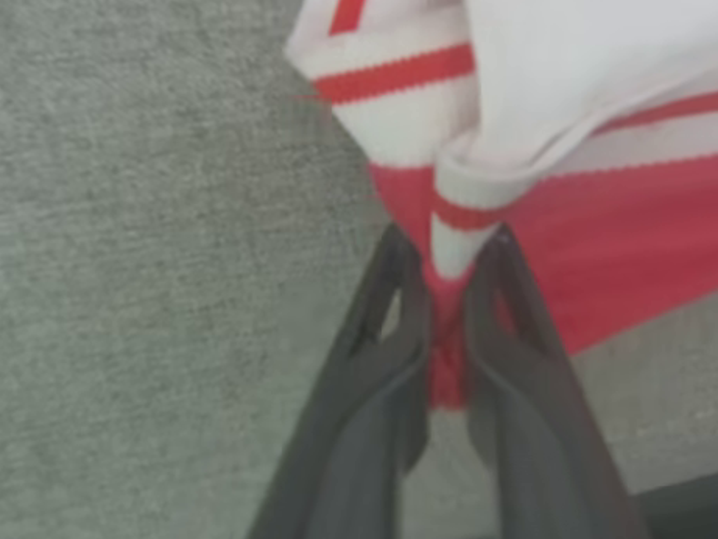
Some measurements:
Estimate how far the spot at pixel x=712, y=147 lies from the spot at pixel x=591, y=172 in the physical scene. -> about 2.4 centimeters
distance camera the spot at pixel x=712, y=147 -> about 12.6 centimeters
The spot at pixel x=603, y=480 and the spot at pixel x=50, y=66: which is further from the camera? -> the spot at pixel x=50, y=66
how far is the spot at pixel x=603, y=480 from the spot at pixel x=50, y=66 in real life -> about 10.5 centimeters
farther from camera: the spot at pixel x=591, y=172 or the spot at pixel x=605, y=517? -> the spot at pixel x=591, y=172
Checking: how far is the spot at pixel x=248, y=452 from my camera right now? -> about 13.6 centimeters
